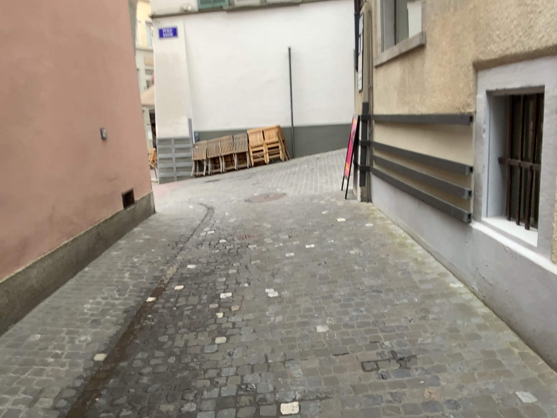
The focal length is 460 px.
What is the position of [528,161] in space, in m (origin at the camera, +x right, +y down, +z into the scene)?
(1.73, -0.33, 3.12)

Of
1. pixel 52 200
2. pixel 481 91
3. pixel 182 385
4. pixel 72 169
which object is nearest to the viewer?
pixel 182 385

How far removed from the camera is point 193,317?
12.0 feet

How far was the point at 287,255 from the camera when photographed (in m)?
4.78

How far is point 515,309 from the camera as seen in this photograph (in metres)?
2.78

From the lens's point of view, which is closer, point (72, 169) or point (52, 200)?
point (52, 200)

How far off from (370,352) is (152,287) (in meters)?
2.33

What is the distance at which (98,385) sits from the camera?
2.81m

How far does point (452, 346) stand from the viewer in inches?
112

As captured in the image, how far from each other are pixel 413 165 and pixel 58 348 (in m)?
3.47

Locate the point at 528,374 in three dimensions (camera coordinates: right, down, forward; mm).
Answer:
(1356, 879, 2451)

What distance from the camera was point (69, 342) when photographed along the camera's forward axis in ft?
11.0

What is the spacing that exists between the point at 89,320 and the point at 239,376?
1656 mm

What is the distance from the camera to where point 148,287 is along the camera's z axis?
14.4 feet

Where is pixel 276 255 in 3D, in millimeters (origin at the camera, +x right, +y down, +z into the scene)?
(27, 475, 4812)

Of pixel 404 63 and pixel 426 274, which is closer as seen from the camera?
pixel 426 274

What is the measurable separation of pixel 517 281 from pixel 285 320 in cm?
159

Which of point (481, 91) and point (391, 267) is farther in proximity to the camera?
point (391, 267)

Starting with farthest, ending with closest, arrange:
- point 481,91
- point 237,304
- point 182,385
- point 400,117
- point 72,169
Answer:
1. point 400,117
2. point 72,169
3. point 237,304
4. point 481,91
5. point 182,385

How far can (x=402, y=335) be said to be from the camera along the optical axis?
10.1ft

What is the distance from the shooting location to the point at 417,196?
14.8ft

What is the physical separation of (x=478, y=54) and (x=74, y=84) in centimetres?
380

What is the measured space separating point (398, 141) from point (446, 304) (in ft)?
7.09
